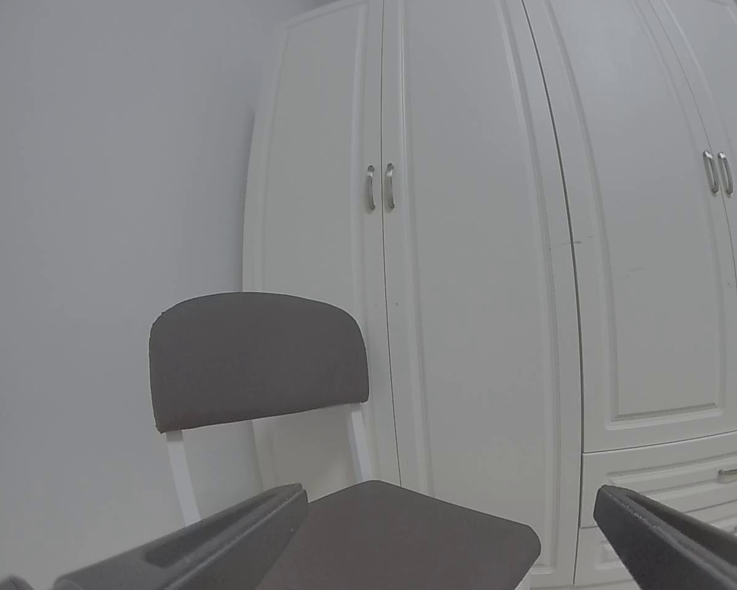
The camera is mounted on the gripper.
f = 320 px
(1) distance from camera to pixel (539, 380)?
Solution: 557 mm
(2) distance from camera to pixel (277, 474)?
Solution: 768 mm
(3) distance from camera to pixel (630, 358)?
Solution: 489 mm
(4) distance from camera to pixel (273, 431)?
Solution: 779 mm
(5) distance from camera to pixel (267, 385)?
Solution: 506 mm
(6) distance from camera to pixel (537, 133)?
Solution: 608 mm
